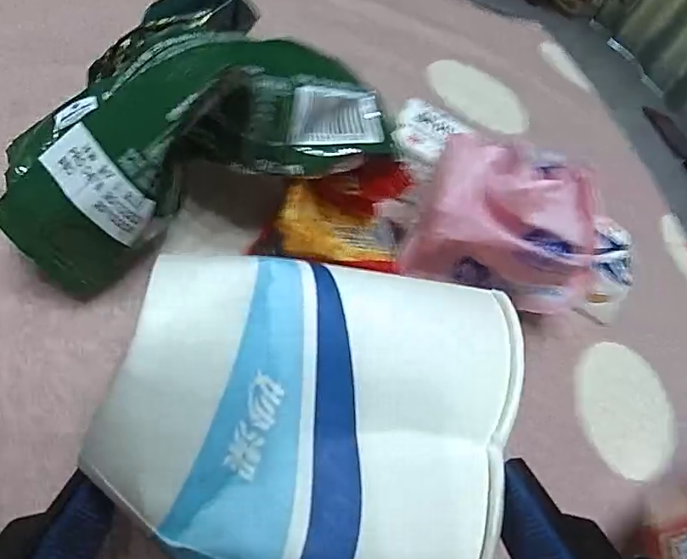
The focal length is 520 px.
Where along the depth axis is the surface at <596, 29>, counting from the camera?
Roughly 217 cm.

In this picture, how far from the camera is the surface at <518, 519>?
Roughly 9 cm.

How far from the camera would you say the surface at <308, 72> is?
Roughly 14 cm.

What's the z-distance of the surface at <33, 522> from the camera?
Roughly 8 cm.

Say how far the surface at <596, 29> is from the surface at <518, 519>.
Roughly 274 cm.

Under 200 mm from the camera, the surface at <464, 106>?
No.

